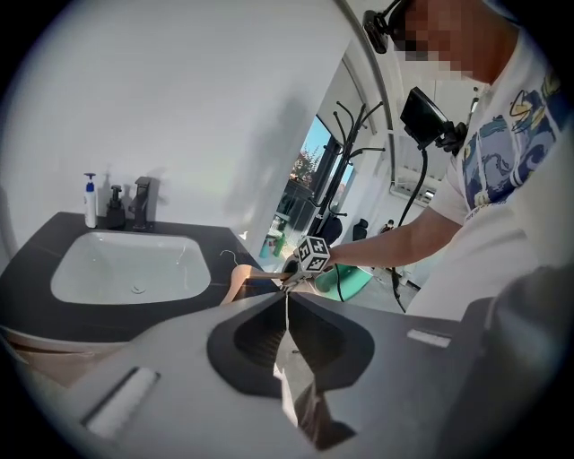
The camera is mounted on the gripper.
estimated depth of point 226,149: 0.513 m.
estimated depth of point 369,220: 3.238 m.
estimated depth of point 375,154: 1.796 m.
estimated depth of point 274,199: 0.833 m.
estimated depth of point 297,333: 0.089 m.
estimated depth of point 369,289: 2.182 m.
